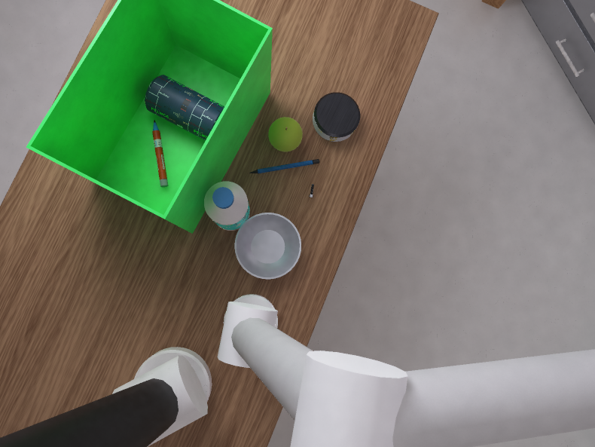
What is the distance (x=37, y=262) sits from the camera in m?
0.757

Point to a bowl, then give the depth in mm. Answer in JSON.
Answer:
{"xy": [267, 246], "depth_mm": 786}

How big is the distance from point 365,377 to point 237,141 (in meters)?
0.562

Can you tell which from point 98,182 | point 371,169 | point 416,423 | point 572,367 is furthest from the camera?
point 371,169

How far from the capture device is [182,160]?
792 millimetres

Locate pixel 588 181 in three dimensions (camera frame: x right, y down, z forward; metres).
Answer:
(1.063, -0.154, 1.594)

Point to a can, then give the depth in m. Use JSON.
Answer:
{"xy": [336, 117], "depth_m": 0.789}

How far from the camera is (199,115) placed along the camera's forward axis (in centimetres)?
73.5

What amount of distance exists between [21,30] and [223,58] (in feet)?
3.785

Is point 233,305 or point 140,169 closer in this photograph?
point 233,305

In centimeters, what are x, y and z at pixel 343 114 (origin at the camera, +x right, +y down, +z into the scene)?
(8.2, -19.8, 79.1)

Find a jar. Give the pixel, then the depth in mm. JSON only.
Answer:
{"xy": [182, 106], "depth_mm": 734}

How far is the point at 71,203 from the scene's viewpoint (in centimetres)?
77.2

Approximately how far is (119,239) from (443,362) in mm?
1165

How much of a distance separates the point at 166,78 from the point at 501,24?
1420 mm

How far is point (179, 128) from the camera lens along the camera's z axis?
0.798 m

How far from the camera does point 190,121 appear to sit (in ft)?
2.431

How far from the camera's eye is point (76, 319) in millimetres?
751

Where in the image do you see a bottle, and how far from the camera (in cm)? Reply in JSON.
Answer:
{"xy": [227, 205], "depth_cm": 63.1}

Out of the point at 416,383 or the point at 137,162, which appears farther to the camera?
the point at 137,162

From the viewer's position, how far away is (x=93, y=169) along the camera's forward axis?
0.750 metres
